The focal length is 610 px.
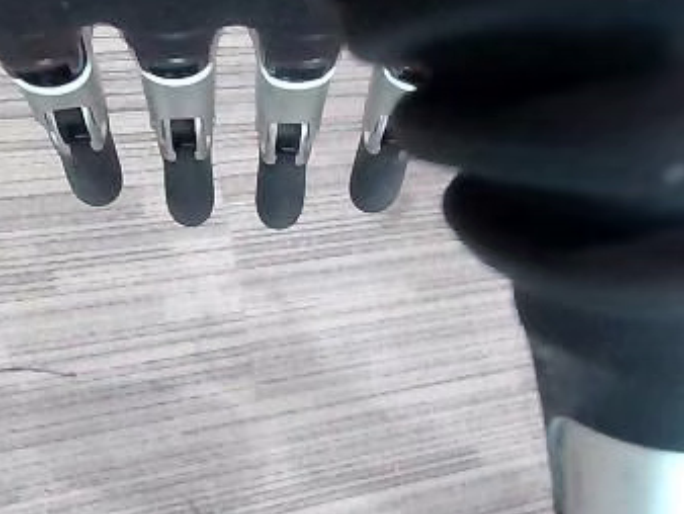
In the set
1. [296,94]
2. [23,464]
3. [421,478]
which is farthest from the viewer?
[421,478]

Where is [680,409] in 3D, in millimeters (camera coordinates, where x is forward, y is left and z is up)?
(73, -38, -18)

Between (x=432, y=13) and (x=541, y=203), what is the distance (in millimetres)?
23

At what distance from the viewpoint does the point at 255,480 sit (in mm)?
567

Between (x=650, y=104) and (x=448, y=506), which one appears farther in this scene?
(x=448, y=506)

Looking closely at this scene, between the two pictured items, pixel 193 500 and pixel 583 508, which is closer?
pixel 583 508

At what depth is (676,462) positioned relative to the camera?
0.078 metres

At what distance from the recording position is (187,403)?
0.557 meters

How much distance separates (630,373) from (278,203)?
0.153 metres

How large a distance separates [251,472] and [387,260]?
10.18 inches

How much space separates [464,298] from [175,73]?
0.579 meters

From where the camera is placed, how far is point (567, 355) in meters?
0.079

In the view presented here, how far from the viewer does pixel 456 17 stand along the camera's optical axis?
6.8 cm

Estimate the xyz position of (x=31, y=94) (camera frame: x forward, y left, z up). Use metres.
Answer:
(0.141, 0.071, 0.037)

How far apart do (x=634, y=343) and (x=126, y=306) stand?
541mm

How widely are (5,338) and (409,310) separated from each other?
39.9 centimetres

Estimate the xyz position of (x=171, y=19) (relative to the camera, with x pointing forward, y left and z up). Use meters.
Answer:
(0.106, 0.029, 0.039)

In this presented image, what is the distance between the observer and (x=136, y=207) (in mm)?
582

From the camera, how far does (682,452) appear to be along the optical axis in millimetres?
77

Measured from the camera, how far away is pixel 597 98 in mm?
61

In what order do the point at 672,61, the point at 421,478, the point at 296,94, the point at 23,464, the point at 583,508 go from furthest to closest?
1. the point at 421,478
2. the point at 23,464
3. the point at 296,94
4. the point at 583,508
5. the point at 672,61

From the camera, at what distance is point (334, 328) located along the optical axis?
0.624m
